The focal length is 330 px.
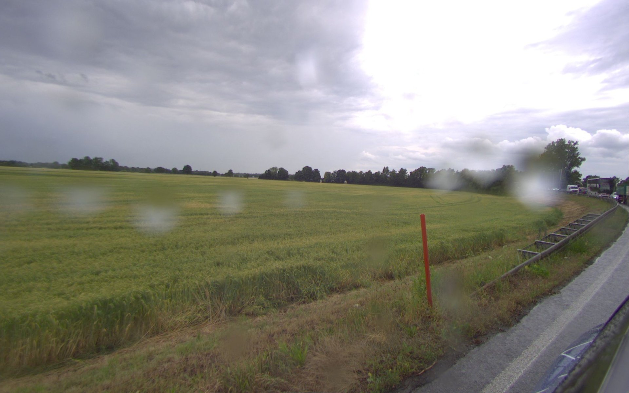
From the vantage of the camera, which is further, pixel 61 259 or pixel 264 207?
pixel 264 207

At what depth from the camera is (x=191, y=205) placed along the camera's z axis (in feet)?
80.7

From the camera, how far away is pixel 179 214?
19.2 m

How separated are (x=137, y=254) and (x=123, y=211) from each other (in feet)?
38.9

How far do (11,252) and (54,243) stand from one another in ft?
3.95

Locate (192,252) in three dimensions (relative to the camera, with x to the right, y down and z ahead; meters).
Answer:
(-3.57, 1.73, 9.90)

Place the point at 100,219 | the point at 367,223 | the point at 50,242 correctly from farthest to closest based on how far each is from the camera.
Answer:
the point at 367,223, the point at 100,219, the point at 50,242

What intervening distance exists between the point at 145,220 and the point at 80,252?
24.4 ft

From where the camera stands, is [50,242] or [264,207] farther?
[264,207]

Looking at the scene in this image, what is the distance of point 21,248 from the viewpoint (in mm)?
8888

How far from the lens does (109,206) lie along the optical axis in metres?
22.6

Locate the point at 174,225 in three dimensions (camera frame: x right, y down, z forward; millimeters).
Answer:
(-6431, 1505, 15350)

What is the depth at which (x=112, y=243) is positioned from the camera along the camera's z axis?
1015 centimetres

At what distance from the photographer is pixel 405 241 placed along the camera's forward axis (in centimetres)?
1237

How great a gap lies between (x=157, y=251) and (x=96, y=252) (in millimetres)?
1539

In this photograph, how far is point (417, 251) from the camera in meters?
10.4

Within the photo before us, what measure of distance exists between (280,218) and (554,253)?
1431 centimetres

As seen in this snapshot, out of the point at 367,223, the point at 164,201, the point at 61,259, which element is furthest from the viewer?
the point at 164,201

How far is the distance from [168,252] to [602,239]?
40.4 ft

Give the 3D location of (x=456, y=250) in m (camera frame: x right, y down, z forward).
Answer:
(5.48, 2.07, 12.17)

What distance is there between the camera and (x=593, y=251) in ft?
24.7

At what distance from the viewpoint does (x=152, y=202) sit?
2631cm
